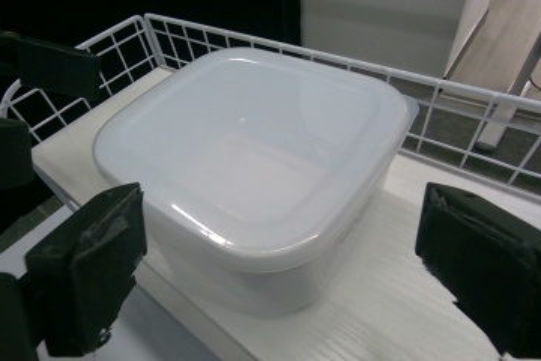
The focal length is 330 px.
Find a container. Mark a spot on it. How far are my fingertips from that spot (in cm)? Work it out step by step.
Where the fingertips would meet: at (279, 199), depth ≈ 11.2 cm
Container: at (254, 143), depth ≈ 14.6 cm
Ahead = object depth - fingertip depth = 14.6 - 11.2 = 3.4 cm
Right of the fingertips ≈ -0.8 cm
Down from the fingertips ≈ -2.3 cm
Straight-line distance = √(ahead² + right² + down²) = √(3.4² + (-0.8)² + (-2.3)²) = 4.2 cm
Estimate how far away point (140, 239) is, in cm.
8.8
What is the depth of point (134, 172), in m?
0.141
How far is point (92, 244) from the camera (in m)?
0.066
